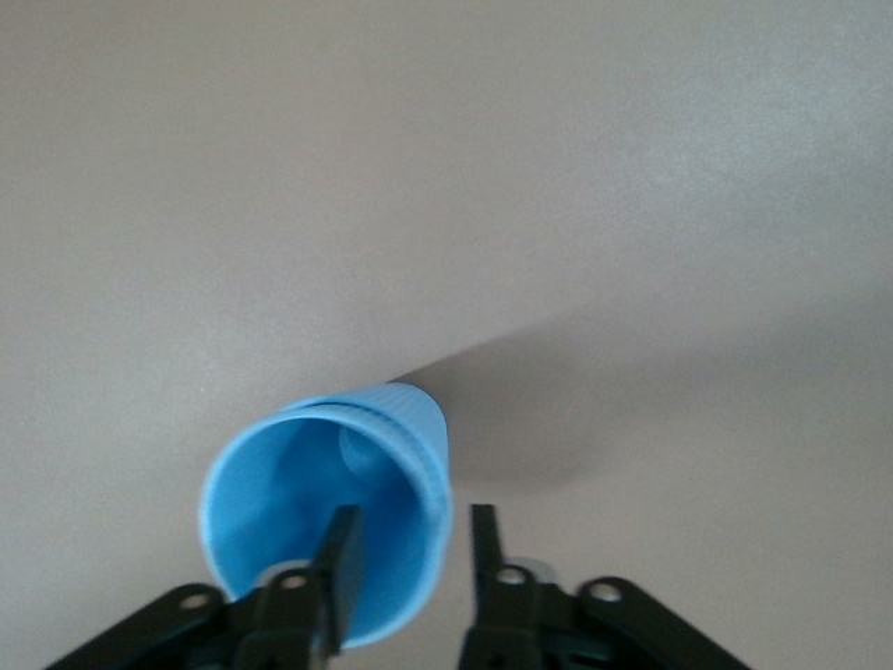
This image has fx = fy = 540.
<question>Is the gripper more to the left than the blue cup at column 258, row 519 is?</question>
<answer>No.</answer>
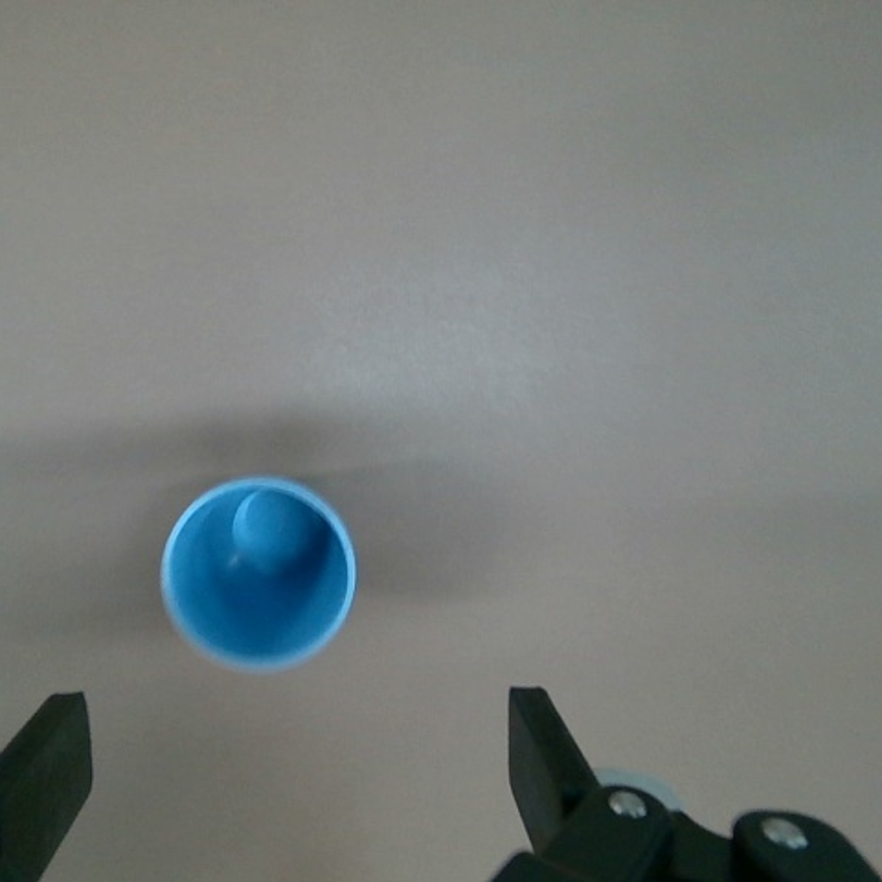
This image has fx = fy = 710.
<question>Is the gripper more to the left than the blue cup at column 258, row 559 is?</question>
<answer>No.</answer>
